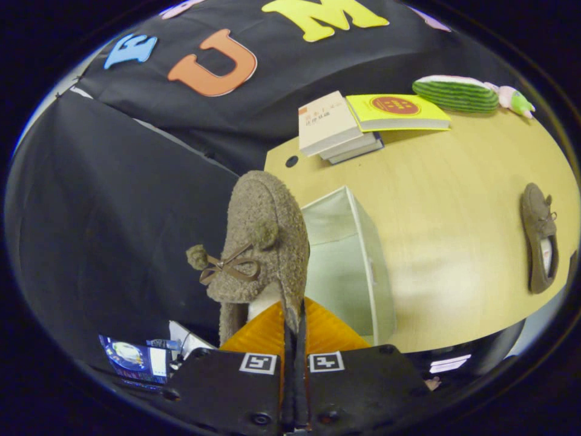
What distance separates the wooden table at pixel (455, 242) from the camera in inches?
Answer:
Approximately 10.6 in.
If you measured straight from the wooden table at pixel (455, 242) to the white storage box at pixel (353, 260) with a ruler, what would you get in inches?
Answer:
Approximately 9.0 in.
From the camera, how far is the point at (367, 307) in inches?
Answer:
Approximately 12.8 in.
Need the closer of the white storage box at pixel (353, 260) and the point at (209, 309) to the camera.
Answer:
The white storage box at pixel (353, 260).
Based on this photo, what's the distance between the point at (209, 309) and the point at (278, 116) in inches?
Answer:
Approximately 43.8 in.
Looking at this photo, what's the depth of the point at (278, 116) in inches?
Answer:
Approximately 26.4 in.
